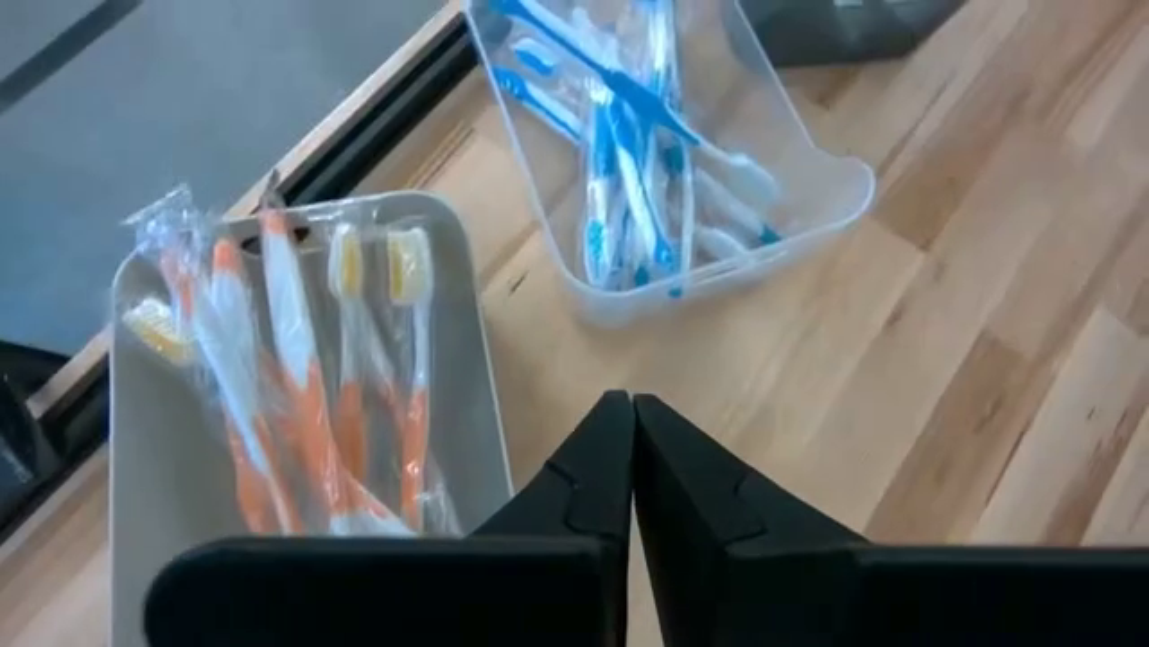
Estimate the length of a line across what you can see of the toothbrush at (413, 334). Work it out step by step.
True size ≈ 10.9 cm
Edges: (408, 231), (423, 496)
Size in pixels = √((423 − 408)² + (496 − 231)²) = 265 px
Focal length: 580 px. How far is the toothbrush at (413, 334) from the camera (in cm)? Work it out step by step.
Depth = focal length × true size / size in pixels = 580 × 10.9 / 265 = 23.9 cm
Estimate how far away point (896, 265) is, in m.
0.319
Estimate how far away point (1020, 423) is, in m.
0.296
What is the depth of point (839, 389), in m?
0.299
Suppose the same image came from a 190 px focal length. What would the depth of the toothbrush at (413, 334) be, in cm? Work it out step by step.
Depth = focal length × true size / size in pixels = 190 × 10.9 / 265 = 7.8 cm
